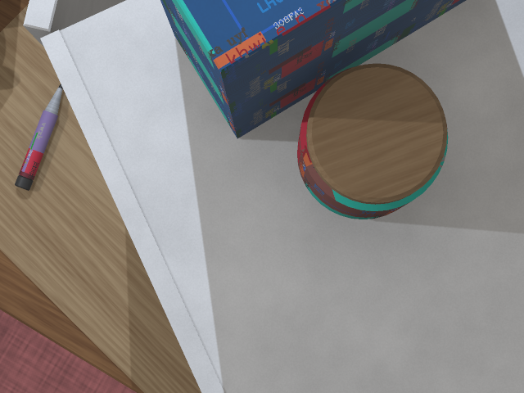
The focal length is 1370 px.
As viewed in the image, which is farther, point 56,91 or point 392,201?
point 56,91

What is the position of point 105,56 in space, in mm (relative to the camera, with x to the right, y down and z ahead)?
(-79, -70, 689)

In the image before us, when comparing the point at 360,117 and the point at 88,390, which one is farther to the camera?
the point at 88,390

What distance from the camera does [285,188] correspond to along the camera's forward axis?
0.684 m

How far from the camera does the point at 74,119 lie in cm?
113.7

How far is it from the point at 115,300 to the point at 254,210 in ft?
1.526

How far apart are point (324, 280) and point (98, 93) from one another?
0.483 feet

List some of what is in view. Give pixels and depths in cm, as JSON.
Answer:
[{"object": "jar", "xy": [371, 141], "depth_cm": 58.3}]

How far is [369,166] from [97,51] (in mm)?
179

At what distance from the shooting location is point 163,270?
0.682 meters

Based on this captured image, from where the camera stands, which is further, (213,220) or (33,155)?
(33,155)

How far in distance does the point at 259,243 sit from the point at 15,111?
50.8cm

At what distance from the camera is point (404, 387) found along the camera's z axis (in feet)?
2.223

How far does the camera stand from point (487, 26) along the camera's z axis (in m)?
0.689

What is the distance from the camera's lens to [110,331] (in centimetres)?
112.5

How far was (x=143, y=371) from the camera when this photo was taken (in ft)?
3.684

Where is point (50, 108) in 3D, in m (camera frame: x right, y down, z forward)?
(-0.174, -0.073, 1.126)

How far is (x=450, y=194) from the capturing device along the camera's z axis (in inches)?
26.91
